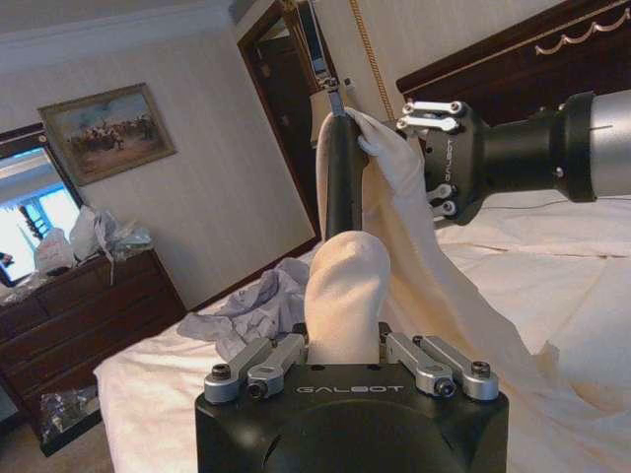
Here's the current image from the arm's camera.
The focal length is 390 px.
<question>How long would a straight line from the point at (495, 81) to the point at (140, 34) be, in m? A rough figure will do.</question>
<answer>I get 2.84 m.</answer>
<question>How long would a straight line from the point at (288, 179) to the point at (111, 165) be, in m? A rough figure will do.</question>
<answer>I get 1.62 m.</answer>
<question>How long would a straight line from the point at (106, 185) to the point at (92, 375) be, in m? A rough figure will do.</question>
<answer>I get 1.45 m.</answer>
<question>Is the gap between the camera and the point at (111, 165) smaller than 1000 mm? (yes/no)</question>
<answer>no</answer>
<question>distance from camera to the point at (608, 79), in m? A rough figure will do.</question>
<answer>I'd say 1.58 m.</answer>
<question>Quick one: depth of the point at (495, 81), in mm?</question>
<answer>1927 mm, roughly.</answer>
